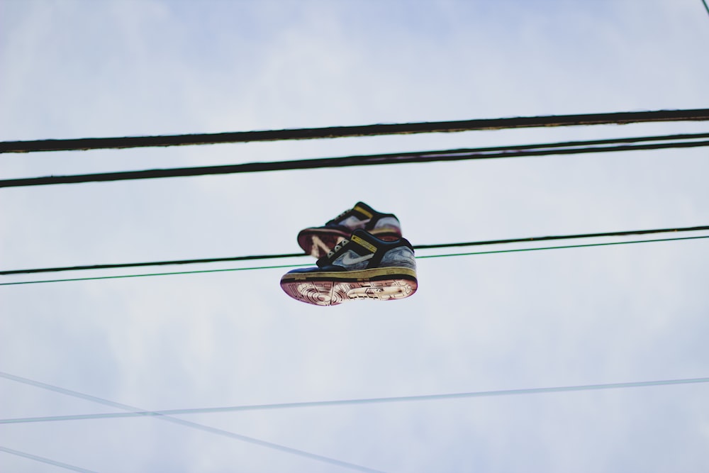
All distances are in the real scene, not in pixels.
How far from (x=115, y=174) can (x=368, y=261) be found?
1.73 meters

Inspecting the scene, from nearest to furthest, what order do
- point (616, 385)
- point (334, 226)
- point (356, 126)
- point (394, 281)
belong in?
point (356, 126) → point (394, 281) → point (334, 226) → point (616, 385)

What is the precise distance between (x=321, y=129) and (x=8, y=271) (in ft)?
7.06

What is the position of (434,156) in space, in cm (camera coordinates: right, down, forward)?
(35, -35, 242)

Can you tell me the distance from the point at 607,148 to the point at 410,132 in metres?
1.02

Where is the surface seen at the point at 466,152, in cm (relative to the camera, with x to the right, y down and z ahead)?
(49, -37, 245)

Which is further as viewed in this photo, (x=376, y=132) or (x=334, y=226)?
(x=334, y=226)

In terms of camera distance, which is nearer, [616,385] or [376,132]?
[376,132]

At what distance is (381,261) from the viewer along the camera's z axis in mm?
3549

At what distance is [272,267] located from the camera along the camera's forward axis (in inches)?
137

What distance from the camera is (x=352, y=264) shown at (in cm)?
364

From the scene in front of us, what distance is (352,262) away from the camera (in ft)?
12.0

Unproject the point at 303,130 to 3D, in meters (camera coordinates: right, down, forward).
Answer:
(-0.21, -0.43, 2.24)

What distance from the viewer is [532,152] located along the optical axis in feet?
8.29

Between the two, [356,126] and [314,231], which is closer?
[356,126]

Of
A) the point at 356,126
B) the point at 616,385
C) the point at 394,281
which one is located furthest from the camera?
the point at 616,385

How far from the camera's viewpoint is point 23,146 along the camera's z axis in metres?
2.27

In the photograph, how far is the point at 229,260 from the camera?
3.26 m

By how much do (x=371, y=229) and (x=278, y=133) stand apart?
2084mm

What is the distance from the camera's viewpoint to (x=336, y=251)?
385 cm

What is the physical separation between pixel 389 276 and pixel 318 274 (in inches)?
18.2

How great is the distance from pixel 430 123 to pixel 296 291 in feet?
5.64

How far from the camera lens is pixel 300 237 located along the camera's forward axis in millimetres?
3922
